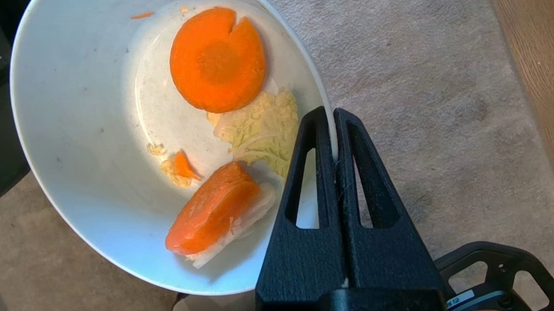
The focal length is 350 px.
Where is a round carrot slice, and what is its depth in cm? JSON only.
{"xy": [217, 54], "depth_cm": 14.5}
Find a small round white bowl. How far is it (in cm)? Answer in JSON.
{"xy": [98, 103], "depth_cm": 15.4}
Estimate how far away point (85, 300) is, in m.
0.96
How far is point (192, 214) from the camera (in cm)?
14.1
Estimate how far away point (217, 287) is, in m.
0.14
